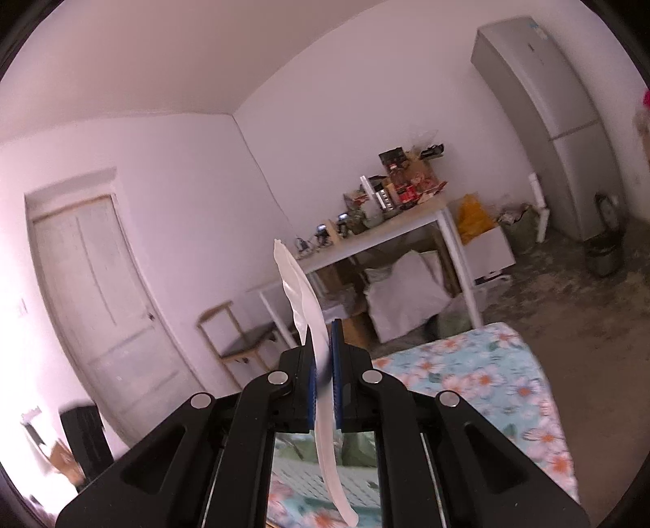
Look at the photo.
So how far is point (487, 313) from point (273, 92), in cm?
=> About 302.2 centimeters.
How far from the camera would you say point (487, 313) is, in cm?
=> About 123.2 centimeters.
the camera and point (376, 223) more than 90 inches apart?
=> no
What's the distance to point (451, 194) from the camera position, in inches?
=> 74.3 inches or so.
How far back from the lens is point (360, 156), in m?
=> Roughly 2.183 meters from the viewpoint.
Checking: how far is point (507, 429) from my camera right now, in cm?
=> I'd estimate 20.6 centimeters.
